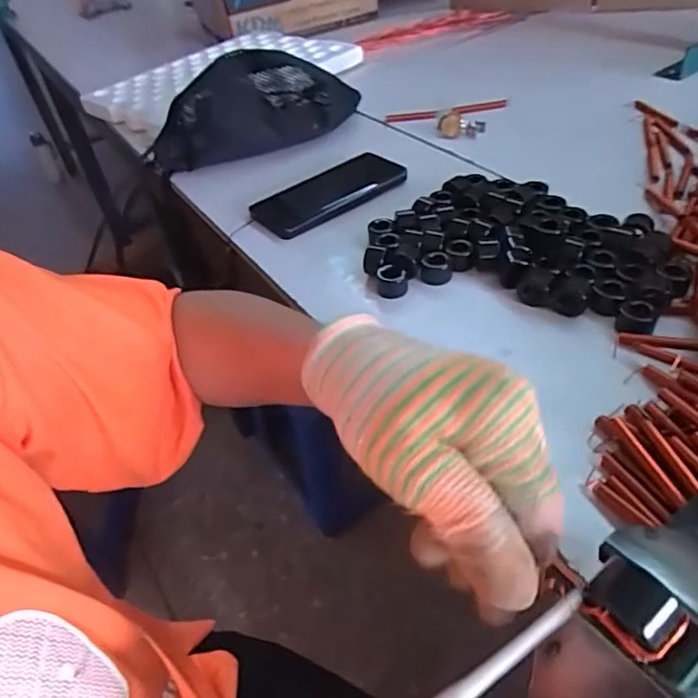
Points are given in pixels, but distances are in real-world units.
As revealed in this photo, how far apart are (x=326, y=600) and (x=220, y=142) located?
808 millimetres

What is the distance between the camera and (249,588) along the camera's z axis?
1.07m

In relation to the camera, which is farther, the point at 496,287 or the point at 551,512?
the point at 496,287

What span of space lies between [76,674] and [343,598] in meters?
0.89

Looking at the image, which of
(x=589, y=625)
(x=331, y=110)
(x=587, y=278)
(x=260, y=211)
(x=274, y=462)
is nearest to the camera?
(x=589, y=625)

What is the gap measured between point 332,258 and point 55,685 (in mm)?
390

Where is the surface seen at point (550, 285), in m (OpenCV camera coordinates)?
(0.154, -0.049, 0.431)

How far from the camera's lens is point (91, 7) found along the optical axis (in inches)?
68.68

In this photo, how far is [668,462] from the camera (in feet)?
1.04

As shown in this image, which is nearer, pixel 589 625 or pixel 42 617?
pixel 589 625

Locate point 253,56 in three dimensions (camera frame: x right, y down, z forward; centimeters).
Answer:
(-12.5, -38.4, 74.0)

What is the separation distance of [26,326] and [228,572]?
95.3 centimetres

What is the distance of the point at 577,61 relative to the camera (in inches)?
32.56

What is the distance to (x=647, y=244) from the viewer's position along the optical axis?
1.505ft

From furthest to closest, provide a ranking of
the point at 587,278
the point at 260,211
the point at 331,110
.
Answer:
the point at 331,110 → the point at 260,211 → the point at 587,278

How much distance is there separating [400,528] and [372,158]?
0.72m

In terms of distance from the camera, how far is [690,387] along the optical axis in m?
0.35

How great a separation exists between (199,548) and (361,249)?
2.774 ft

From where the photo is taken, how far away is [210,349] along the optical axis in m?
0.35

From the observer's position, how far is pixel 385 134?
747 millimetres

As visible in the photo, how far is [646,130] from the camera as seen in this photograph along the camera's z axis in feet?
2.08

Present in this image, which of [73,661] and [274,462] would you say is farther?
[274,462]

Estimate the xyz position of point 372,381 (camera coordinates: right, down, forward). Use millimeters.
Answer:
(10, 14, 233)
